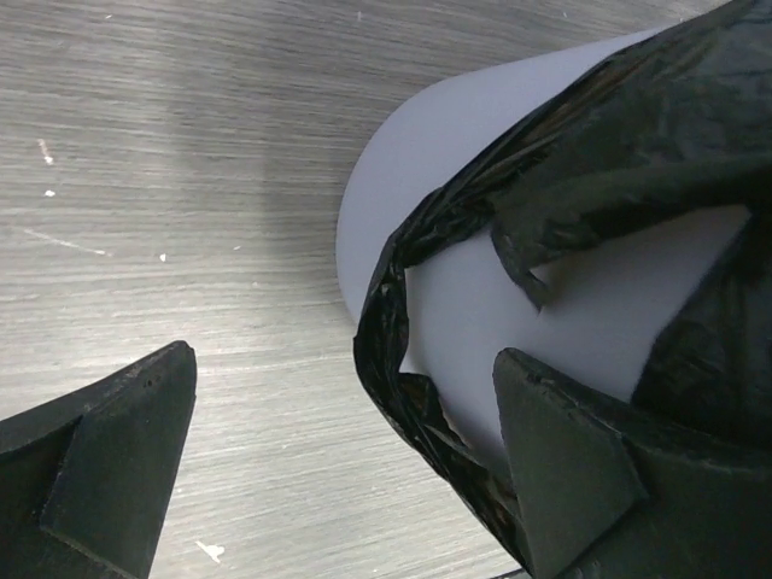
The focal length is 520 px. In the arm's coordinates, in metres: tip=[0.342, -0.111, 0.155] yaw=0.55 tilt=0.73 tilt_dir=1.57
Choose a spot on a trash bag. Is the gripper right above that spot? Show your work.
Trash bag: at (708, 120)
Going straight down, the gripper lands at: (230, 262)
Offset right in the image ≈ 0.041 m
Offset up in the image ≈ 0.063 m
Image right, in the arm's axes = (cos(yaw), sin(yaw)) = (cos(0.55), sin(0.55)) = (0.853, 0.523)
Image up, in the arm's axes = (-sin(yaw), cos(yaw)) = (-0.523, 0.853)
Move = offset right × image right + offset up × image up = 0.041 × (0.853, 0.523) + 0.063 × (-0.523, 0.853) = (0.002, 0.075) m
Goal = tip + move = (0.342, -0.111) + (0.002, 0.075) = (0.344, -0.036) m
Distance to move = √(0.002² + 0.075²) = 0.075 m
Lined up (within 0.02 m)? 0.075 ≥ 0.02, so no
